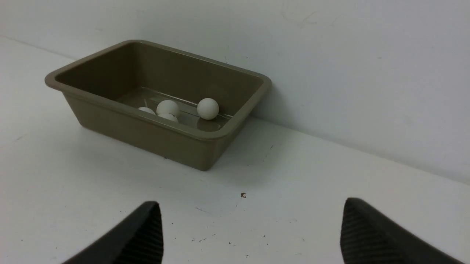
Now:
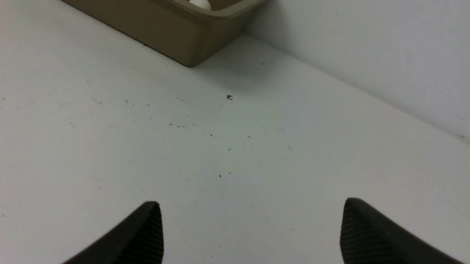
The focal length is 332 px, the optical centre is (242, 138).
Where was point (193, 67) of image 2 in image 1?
[208, 170]
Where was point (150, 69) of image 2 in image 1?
[171, 183]
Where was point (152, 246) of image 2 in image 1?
on the gripper
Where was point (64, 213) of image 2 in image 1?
out of view
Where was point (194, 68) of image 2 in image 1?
[208, 171]
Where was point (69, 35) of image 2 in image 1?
[102, 166]
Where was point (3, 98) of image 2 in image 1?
[56, 248]
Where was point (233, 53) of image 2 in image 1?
[243, 143]
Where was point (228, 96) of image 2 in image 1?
[242, 194]
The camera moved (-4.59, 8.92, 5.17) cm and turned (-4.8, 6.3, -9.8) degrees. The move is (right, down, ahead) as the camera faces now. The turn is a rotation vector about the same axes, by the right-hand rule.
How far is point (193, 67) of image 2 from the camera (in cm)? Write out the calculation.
Same point in image 1: (208, 170)
Lens distortion: small
Without the rotation = (208, 170) rotated by (4.8, -6.3, 9.8) degrees = (168, 133)
Disparity in y = 133 - 67 = 66 px
Pixels from centre = 133 - 138 = -5 px
Depth = (focal length · move down - pixels from centre · move ahead) / disparity = (332 · 8.92 - (-5) · 5.17) / 66 = (2961.44 - (-25.85)) / 66 = 2987.29 / 66 = 45.3 cm
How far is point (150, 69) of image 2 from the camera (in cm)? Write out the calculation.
Same point in image 1: (171, 183)
Lens distortion: small
Without the rotation = (171, 183) rotated by (4.8, -6.3, 9.8) degrees = (128, 140)
Disparity in y = 140 - 69 = 71 px
Pixels from centre = 140 - 138 = 2 px
Depth = (focal length · move down - pixels from centre · move ahead) / disparity = (332 · 8.92 - 2 · 5.17) / 71 = (2961.44 - 10.34) / 71 = 2951.1 / 71 = 41.6 cm
